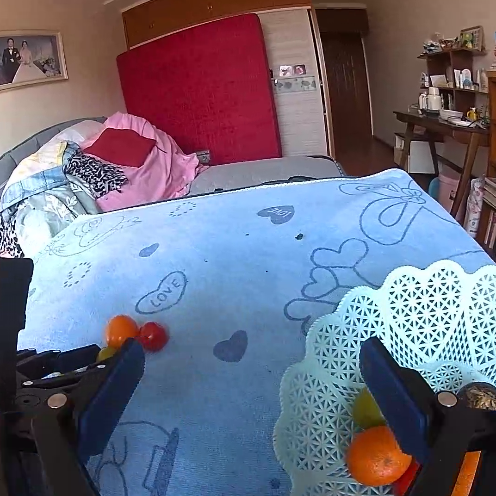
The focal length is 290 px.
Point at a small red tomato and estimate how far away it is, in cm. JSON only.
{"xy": [153, 336], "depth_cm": 25.0}
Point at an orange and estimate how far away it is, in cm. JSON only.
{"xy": [377, 461], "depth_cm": 11.3}
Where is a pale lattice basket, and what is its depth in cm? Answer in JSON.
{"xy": [449, 324], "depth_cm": 18.2}
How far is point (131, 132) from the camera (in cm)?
180.1
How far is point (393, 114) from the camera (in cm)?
338.9
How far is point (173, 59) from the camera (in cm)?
256.3
